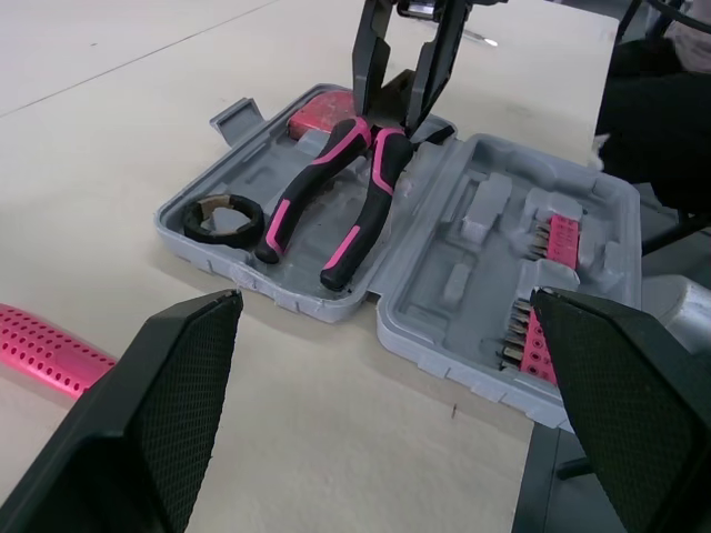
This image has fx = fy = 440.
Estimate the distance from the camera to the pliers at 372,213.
22.4 cm
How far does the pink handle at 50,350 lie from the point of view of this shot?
17.8 cm
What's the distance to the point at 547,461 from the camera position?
18.4 cm
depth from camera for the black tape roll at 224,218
24.8 cm
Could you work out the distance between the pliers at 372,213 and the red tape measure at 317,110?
13.7 cm
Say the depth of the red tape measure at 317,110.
32.3 cm
